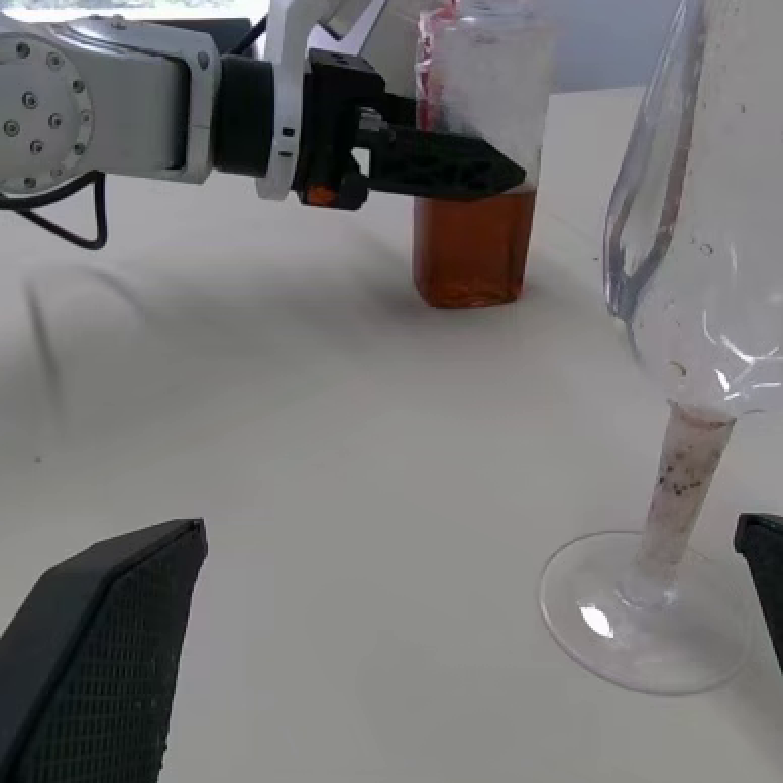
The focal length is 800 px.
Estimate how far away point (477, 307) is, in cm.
40.9
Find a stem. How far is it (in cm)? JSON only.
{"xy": [697, 436], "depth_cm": 19.2}
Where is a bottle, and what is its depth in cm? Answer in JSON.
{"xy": [487, 43], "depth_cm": 32.9}
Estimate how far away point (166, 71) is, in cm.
31.3
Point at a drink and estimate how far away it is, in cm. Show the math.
Position in the image: (469, 245)
Edge pixels: (414, 250), (527, 250)
Size in the image = 527 - 414 = 113 px
Actual size ≈ 5.7 cm
Distance from the camera = focal length * actual size / size in the image = 800 * 5.7 / 113 = 40.4 cm
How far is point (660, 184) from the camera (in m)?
0.16
